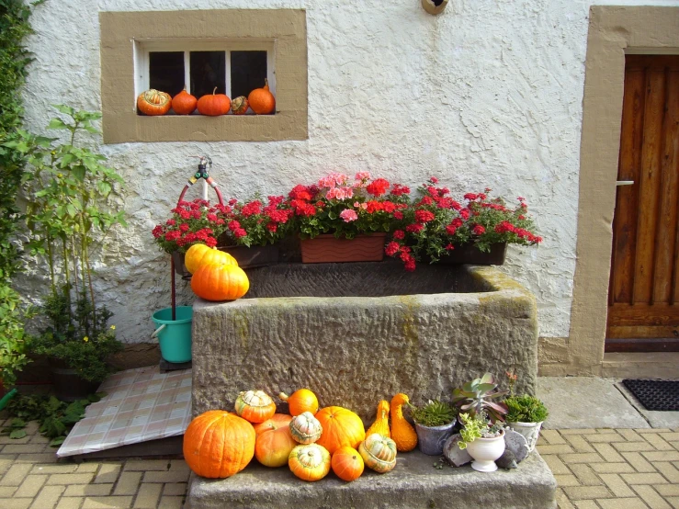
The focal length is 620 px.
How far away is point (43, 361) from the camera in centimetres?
409

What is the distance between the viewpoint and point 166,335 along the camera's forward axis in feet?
12.5

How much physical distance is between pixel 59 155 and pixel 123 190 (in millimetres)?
455

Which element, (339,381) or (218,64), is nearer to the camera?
(339,381)

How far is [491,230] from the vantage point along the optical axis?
374 cm

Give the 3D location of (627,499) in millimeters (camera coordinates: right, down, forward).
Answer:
(1362, 1160, 2949)

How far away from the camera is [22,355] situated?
3.58m

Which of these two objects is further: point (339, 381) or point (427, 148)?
point (427, 148)

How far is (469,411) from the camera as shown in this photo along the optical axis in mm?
2957

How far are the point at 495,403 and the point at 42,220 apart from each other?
9.02ft

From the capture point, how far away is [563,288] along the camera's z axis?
13.8ft

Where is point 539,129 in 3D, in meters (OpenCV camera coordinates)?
(1.31, -0.82, 4.08)

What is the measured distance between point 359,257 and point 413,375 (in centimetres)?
106

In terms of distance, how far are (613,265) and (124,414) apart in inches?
134

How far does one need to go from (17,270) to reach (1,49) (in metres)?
1.34

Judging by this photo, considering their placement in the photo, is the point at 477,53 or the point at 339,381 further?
the point at 477,53

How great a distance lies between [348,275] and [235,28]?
1712mm

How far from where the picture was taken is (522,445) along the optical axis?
2.86 m

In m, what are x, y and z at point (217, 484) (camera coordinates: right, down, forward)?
(-0.55, 1.03, 2.78)

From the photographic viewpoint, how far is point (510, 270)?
4.20m

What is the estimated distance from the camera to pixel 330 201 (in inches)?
148
